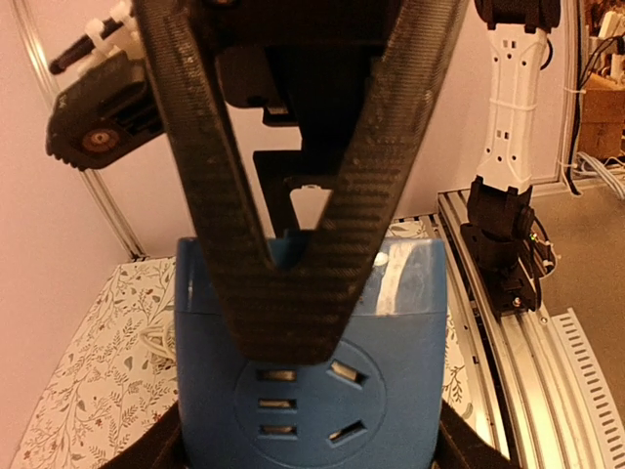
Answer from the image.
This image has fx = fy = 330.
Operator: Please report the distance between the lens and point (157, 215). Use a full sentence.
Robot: In camera coordinates, point (157, 215) has a depth of 0.721m.
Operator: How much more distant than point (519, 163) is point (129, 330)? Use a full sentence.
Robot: Measured from the camera, point (129, 330) sits behind point (519, 163) by 0.209m.
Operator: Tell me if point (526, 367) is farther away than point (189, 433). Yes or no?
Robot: Yes.
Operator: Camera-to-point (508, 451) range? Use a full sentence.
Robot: The scene depth at point (508, 451) is 0.256m.
